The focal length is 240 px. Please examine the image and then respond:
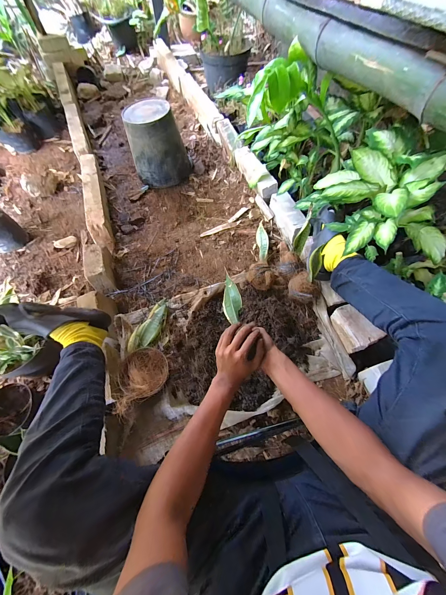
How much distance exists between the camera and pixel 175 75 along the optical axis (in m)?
1.86

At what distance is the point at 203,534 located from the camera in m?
0.37

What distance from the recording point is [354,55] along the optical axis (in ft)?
1.47

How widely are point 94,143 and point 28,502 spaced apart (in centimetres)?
197.6

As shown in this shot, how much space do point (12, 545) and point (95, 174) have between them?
136.9 cm

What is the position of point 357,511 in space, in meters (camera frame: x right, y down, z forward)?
(0.219, 0.348, 0.387)

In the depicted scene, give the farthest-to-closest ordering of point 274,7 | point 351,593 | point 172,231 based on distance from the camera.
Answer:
1. point 172,231
2. point 274,7
3. point 351,593

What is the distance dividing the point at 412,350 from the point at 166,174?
135.3 centimetres

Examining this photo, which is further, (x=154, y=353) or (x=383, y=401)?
(x=154, y=353)

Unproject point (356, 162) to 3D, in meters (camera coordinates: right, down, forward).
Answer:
(0.377, -0.381, 0.669)

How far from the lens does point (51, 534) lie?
0.988ft

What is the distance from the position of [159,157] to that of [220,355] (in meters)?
1.19

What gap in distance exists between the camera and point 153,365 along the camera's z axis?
710 mm

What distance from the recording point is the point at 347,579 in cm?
27.5

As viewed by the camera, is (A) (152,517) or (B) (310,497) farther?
(B) (310,497)

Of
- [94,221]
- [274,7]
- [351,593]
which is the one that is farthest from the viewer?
[94,221]

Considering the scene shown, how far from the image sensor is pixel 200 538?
1.205 ft

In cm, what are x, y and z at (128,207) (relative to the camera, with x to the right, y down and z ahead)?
(-51.4, -49.0, 129.0)

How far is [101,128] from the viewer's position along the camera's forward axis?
1.69m

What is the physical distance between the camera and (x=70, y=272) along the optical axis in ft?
3.65

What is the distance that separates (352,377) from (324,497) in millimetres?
438

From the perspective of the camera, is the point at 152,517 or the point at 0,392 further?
the point at 0,392

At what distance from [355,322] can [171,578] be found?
2.389 ft
